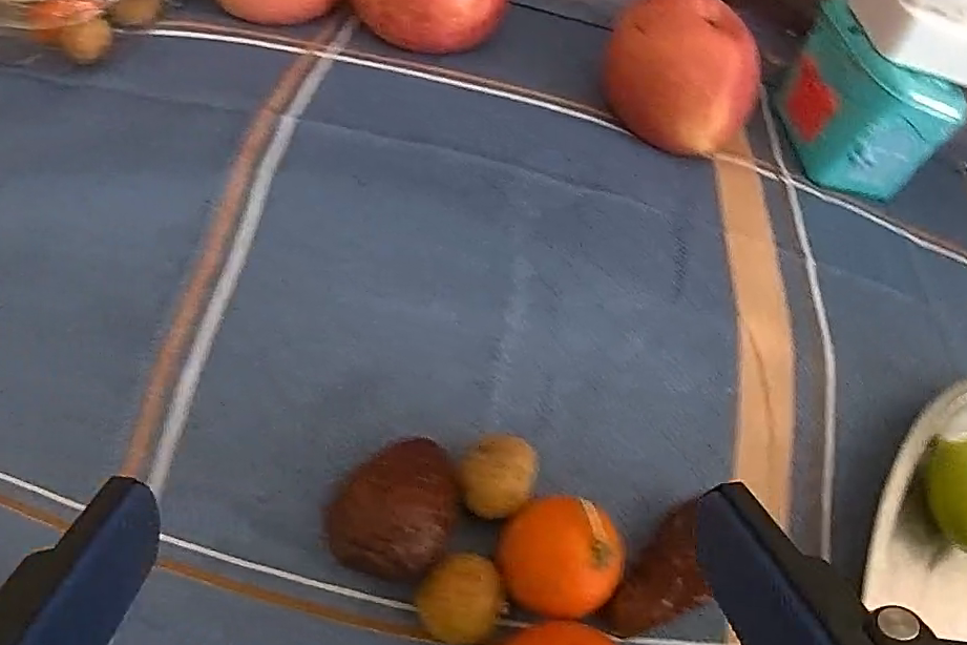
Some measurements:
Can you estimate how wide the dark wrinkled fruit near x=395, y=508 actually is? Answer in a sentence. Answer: To fit around the dark wrinkled fruit near x=395, y=508, the fingers should spread 3.1 cm.
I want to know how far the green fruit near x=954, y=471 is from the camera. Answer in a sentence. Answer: From the lens, the green fruit near x=954, y=471 is about 18.3 cm away.
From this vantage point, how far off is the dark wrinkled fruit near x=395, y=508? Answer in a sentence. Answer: In camera coordinates, the dark wrinkled fruit near x=395, y=508 has a depth of 16.0 cm.
